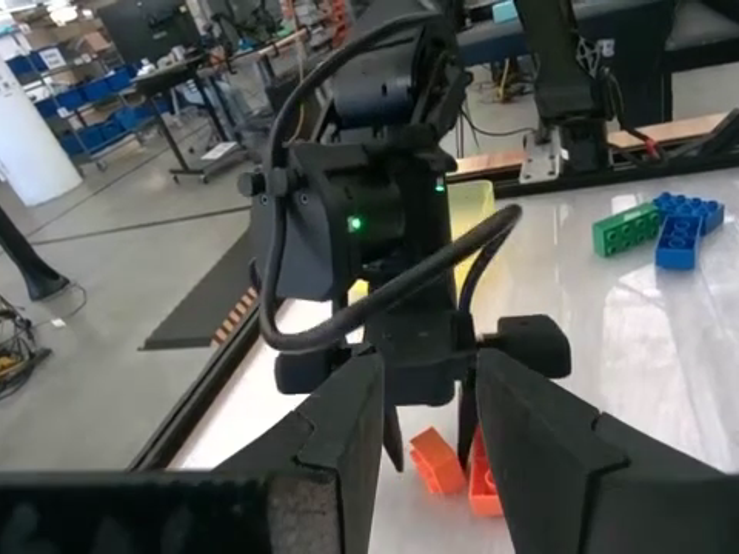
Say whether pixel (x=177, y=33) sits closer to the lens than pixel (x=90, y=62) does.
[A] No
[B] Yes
[B]
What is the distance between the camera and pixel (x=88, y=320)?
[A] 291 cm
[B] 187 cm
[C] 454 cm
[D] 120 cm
[A]
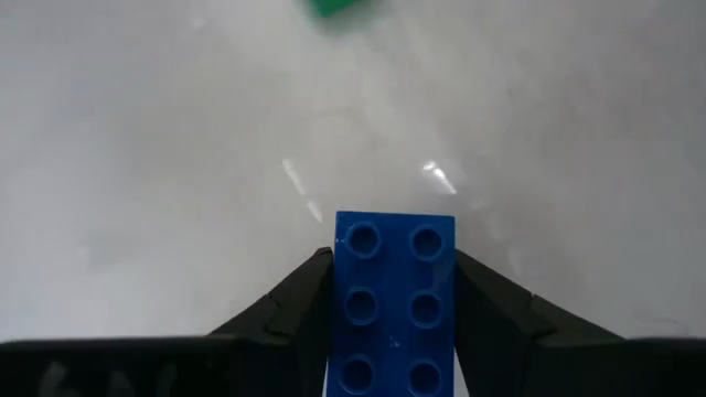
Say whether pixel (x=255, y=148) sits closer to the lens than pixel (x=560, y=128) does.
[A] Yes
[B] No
[B]
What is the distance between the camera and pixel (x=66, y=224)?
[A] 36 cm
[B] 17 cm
[B]
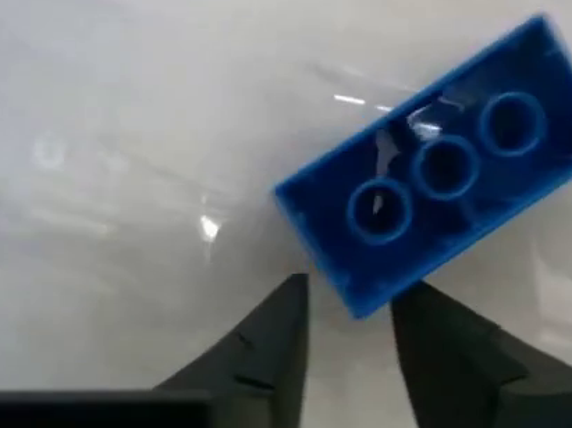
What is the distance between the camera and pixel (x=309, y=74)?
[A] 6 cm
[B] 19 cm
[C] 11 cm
[C]
